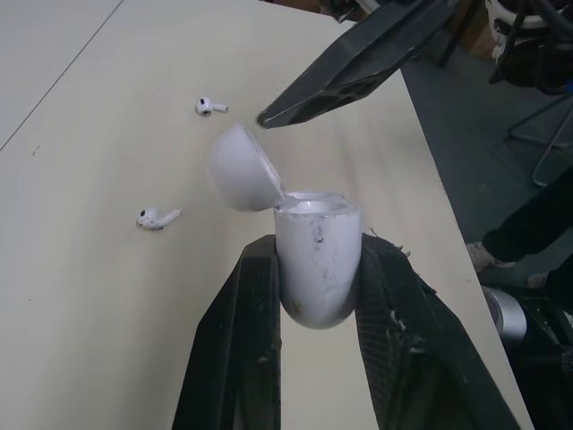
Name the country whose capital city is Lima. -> Peru
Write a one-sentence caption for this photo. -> A robot gripper holds a small white case above a pale table where two earbuds lie.
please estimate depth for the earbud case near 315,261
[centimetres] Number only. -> 7.5
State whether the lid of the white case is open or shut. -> Open
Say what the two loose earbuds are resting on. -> The two loose earbuds are resting on the pale tabletop.
